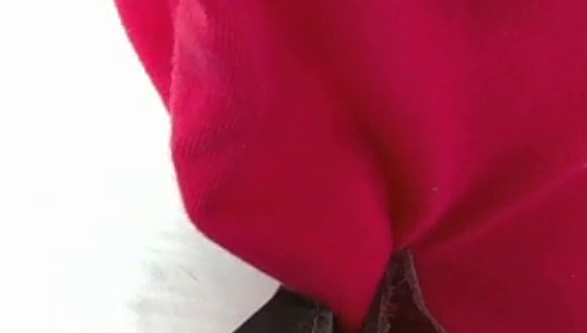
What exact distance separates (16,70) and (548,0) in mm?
100

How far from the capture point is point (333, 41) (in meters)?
0.11

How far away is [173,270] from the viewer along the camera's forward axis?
0.16 m

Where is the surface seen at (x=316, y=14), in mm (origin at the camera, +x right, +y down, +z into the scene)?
(4, -22, 109)

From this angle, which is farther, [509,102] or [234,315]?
[234,315]

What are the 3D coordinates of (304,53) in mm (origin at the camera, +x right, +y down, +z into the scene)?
(2, -17, 110)

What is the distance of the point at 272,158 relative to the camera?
0.11m

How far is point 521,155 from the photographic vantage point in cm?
12.9

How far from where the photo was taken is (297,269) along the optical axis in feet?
0.37

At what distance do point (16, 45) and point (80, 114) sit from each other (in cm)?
1.7

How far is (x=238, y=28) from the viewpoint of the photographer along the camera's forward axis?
10.7cm

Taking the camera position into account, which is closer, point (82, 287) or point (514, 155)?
point (514, 155)

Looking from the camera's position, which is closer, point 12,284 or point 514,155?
point 514,155

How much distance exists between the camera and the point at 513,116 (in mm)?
124

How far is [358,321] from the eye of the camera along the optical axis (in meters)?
0.10

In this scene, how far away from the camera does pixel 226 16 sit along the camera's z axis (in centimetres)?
10.7

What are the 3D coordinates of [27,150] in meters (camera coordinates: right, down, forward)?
(-0.052, -0.003, 0.154)

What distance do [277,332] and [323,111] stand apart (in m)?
0.04
